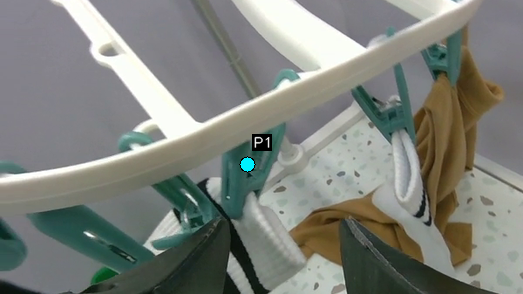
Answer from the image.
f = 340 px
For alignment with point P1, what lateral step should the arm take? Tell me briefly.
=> I'd say 16 millimeters left.
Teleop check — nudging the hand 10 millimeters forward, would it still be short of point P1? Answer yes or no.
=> Yes
